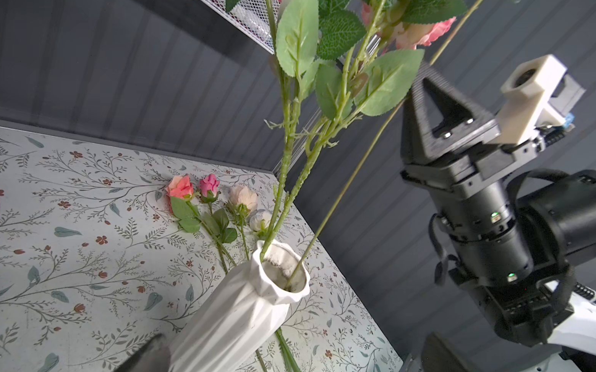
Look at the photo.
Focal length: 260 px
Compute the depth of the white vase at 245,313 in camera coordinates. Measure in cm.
24.4 cm
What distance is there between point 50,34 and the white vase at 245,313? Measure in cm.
53.7 cm
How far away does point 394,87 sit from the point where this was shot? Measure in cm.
18.8 cm
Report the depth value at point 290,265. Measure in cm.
28.9 cm
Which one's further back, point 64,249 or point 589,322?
Point 64,249
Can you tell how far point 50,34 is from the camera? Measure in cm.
43.7 cm
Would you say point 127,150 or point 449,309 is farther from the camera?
Point 449,309
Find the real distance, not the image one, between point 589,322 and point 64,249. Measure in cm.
64.6 cm
